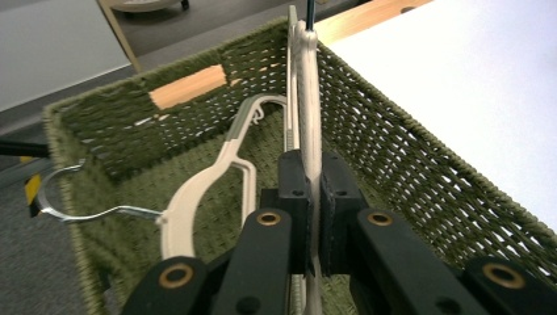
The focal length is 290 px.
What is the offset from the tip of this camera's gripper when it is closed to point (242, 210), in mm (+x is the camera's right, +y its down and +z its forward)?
(-49, 50, 197)

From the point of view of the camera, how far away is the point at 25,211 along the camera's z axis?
3.463 ft

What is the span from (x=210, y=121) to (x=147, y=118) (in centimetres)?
7.5

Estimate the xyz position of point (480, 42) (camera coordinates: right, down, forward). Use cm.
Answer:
(34.6, -19.8, 48.5)

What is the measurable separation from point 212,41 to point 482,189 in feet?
5.09

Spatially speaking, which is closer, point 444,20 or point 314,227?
point 314,227

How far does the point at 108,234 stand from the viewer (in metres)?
0.23

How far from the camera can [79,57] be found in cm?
116.6

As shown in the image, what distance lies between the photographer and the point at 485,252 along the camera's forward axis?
0.23m

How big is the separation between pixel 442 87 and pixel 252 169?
0.32 metres

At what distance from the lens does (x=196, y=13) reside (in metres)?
1.68

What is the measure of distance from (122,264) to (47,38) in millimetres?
1232

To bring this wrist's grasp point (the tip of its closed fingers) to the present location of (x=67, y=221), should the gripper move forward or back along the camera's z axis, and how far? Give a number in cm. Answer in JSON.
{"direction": "forward", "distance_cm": 7.1}

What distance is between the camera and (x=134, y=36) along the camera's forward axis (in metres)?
1.56

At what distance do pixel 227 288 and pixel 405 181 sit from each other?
25.6 cm

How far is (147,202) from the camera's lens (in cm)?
32.0

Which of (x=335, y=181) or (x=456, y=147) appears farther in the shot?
(x=456, y=147)

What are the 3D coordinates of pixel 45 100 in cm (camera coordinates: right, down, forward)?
(-100.2, -24.6, 121.4)

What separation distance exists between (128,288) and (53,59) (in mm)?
1282

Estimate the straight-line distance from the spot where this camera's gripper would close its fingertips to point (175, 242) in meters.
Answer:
0.14

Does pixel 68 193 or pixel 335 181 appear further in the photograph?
pixel 68 193

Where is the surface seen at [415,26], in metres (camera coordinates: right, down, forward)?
(0.249, -0.238, 0.514)

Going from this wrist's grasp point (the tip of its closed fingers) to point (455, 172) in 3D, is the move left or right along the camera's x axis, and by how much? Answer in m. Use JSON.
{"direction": "right", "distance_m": 0.124}

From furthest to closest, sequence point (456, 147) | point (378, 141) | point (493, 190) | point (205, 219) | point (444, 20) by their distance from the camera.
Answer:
point (444, 20)
point (456, 147)
point (205, 219)
point (378, 141)
point (493, 190)

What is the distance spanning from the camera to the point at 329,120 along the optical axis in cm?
34.0

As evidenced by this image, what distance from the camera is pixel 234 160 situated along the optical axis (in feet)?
0.93

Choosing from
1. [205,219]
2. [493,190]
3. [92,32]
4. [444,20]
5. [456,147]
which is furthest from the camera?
[92,32]
